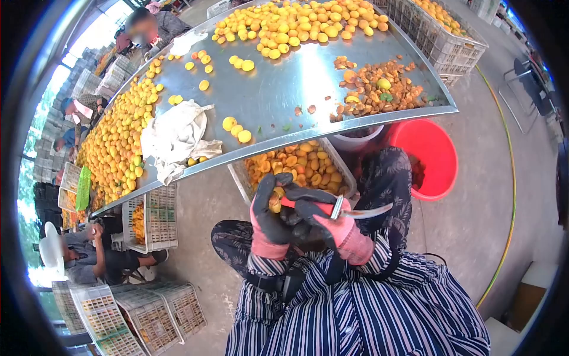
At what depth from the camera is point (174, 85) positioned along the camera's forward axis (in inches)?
26.77

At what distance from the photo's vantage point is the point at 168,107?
2.127 ft

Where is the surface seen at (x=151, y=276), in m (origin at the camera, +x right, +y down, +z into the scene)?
(-1.176, 0.763, 1.028)

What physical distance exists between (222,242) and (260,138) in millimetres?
325

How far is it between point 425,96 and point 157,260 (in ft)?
5.40

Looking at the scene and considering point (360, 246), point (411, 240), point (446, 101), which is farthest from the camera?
point (411, 240)

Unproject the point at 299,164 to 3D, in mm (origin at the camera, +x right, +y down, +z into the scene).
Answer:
(26, -73, 658)

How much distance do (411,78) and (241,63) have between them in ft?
1.98

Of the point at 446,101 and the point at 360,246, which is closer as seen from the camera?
the point at 360,246

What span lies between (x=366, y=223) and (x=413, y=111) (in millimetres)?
324

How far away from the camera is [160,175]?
1.654 ft

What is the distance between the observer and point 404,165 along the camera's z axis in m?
0.36

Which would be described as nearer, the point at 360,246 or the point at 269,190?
the point at 360,246

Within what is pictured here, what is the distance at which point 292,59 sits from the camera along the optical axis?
576mm

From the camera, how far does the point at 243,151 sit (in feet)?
1.51

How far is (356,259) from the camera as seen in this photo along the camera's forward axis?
0.847 feet

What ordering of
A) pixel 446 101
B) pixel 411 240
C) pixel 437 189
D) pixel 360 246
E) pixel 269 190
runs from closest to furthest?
pixel 360 246 < pixel 269 190 < pixel 446 101 < pixel 437 189 < pixel 411 240

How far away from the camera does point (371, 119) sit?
403mm

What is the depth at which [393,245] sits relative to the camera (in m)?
0.39

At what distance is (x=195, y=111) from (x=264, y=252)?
51.7cm

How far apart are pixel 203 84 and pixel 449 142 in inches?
39.84

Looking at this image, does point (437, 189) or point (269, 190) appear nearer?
point (269, 190)

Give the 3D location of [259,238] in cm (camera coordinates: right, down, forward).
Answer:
(-5.6, 9.2, 29.5)
